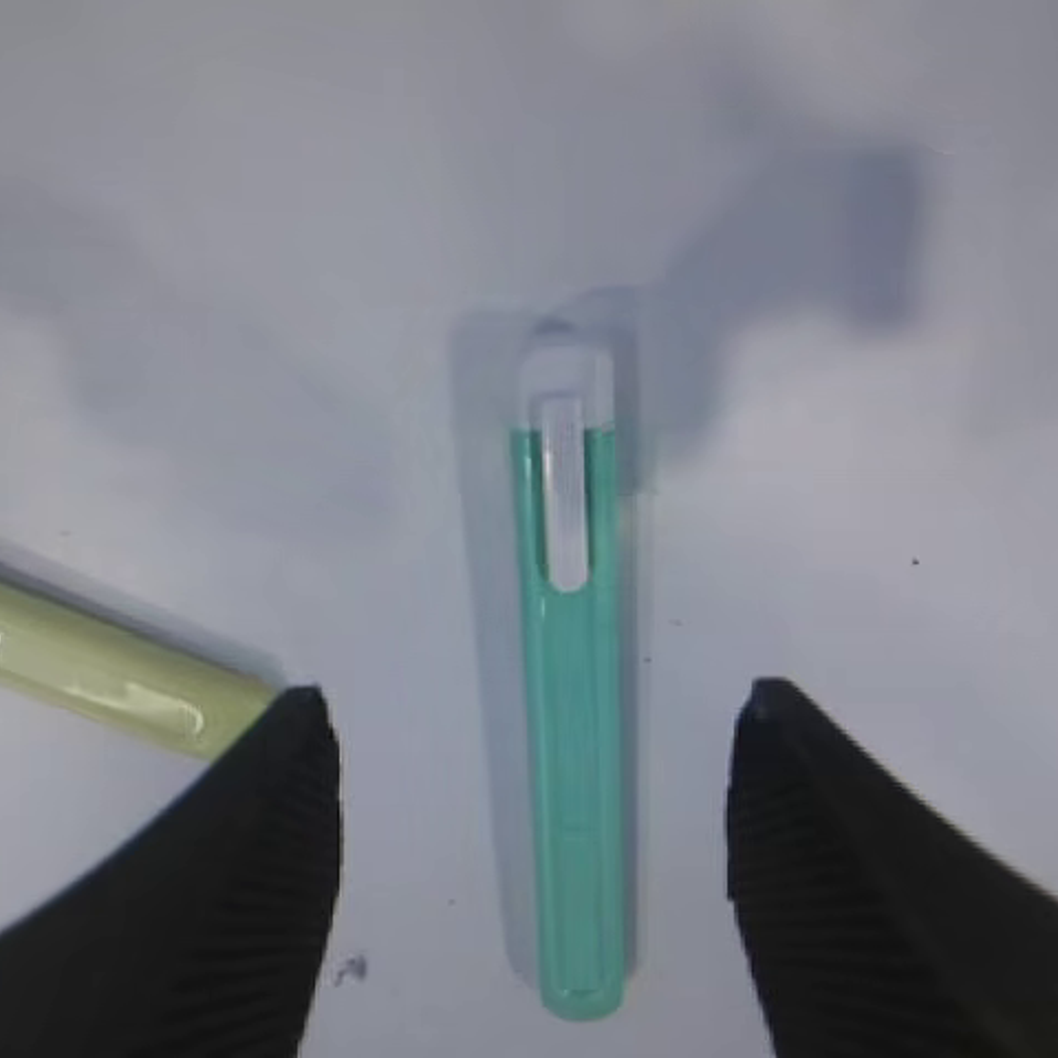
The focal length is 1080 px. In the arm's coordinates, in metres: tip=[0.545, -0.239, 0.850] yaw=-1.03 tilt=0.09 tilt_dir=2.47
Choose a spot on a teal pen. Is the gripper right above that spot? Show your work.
Teal pen: pixel (563, 439)
Where the gripper would land: (544, 534)
Error right in the picture ≈ 0.002 m
Error up in the picture ≈ 0.014 m
Picture right, in the arm's axes = (cos(yaw), sin(yaw)) = (cos(-1.03), sin(-1.03)) = (0.515, -0.857)
Picture up, in the arm's axes = (-sin(yaw), cos(yaw)) = (0.857, 0.515)
Move = error right × picture right + error up × picture up = 0.002 × (0.515, -0.857) + 0.014 × (0.857, 0.515) = (0.013, 0.005) m
New position = tip + move = (0.545, -0.239) + (0.013, 0.005) = (0.558, -0.234) m
Length of the move = √(0.013² + 0.005²) = 0.014 m
Lined up (within 0.02 m)? 0.014 < 0.02, so yes
